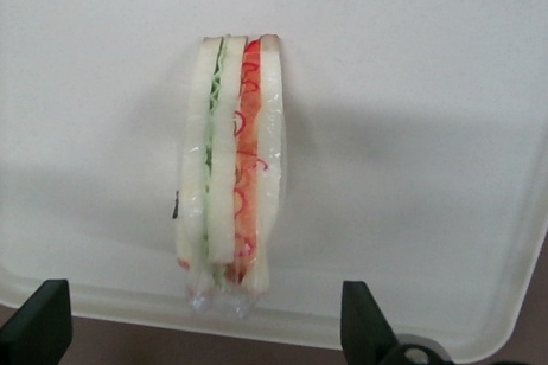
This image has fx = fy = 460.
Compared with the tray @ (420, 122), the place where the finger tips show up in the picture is lower.
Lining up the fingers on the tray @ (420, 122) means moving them 12.2 cm right and 4.2 cm up.
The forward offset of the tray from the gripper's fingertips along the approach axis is 12.9 cm.
